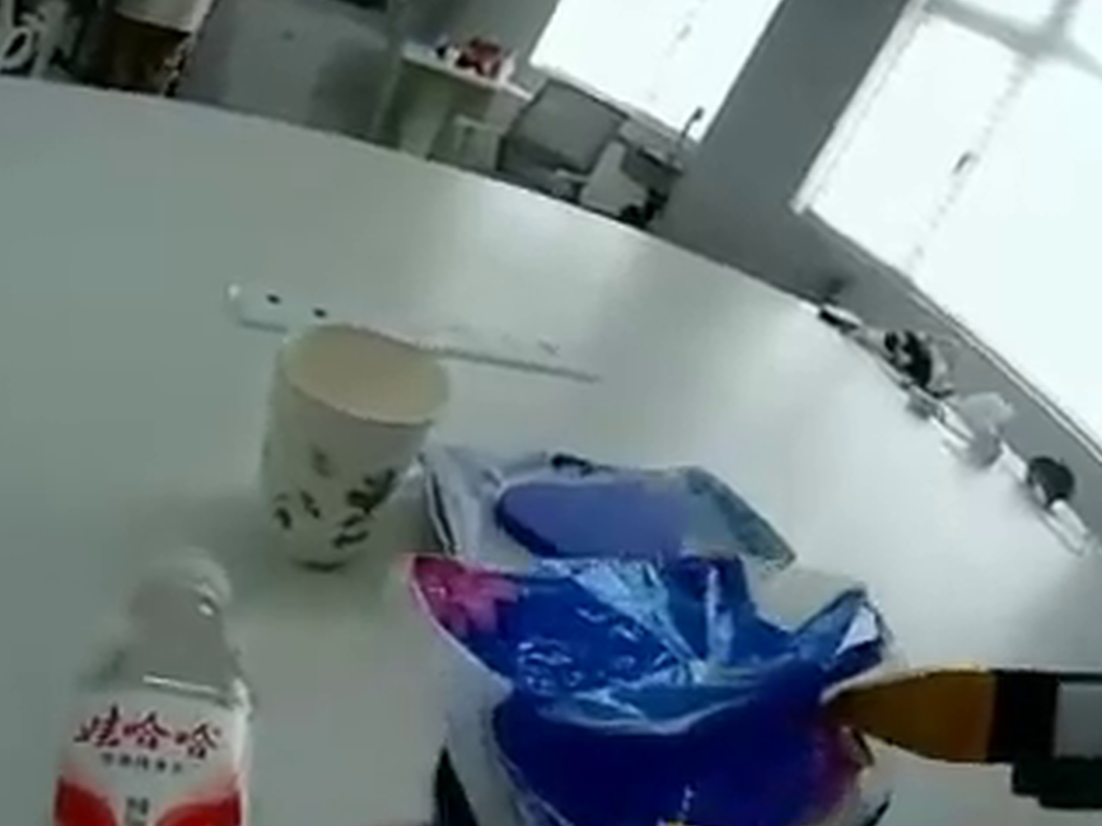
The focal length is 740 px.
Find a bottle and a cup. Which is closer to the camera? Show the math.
Bottle: pixel (155, 764), depth ≈ 14.5 cm
Cup: pixel (372, 379), depth ≈ 29.0 cm
Comparison: 14.5 < 29.0
Closer to the camera: bottle
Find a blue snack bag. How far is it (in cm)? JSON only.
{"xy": [659, 701], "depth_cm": 16.2}
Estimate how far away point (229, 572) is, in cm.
27.1
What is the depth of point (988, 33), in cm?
191.5
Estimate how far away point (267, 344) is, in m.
0.41
